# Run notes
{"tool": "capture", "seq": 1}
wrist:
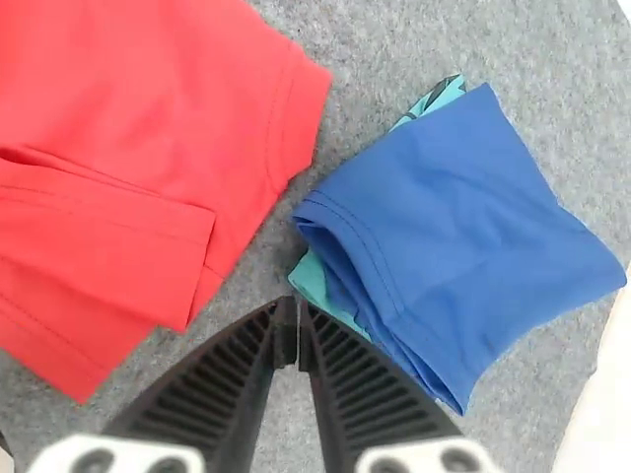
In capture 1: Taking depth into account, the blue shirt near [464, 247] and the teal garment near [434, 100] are 0.099 m apart.
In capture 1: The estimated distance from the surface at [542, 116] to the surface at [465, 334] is 0.217 m.
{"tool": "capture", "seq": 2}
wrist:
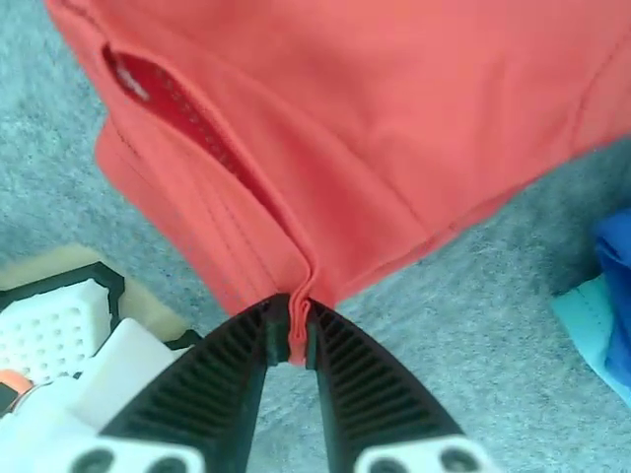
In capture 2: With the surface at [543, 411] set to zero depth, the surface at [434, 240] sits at -0.043 m.
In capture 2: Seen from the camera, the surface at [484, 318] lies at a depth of 0.193 m.
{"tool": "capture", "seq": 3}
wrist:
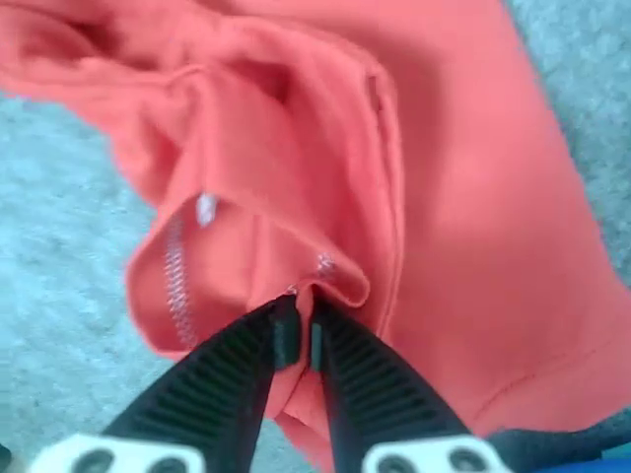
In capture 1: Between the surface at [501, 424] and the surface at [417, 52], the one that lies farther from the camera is the surface at [501, 424].
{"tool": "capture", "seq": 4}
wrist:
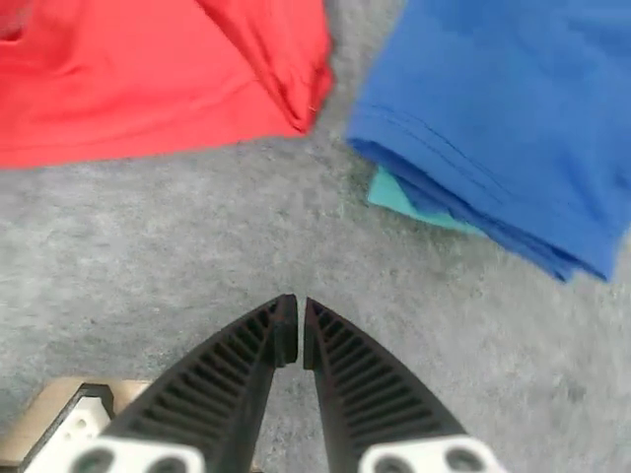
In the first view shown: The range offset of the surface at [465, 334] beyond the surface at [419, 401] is 0.175 m.
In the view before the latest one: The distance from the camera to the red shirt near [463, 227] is 0.130 m.
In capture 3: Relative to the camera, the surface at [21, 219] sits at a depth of 0.142 m.
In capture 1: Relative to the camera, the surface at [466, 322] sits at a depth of 0.268 m.
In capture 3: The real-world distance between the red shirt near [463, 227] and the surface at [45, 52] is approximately 0.118 m.
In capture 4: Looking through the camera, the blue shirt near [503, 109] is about 0.214 m away.
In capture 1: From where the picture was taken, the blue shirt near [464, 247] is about 0.267 m away.
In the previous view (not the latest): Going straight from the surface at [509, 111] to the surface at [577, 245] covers 0.045 m.
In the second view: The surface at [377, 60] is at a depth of 0.140 m.
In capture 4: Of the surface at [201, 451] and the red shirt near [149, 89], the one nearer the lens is the surface at [201, 451].
